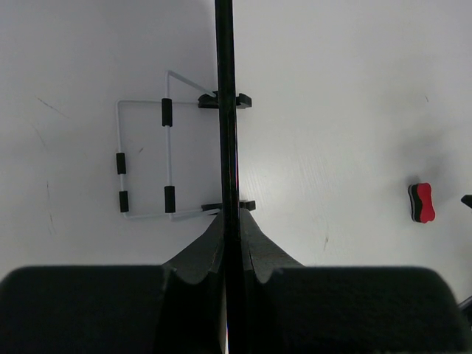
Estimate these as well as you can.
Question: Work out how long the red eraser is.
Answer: 7.2cm

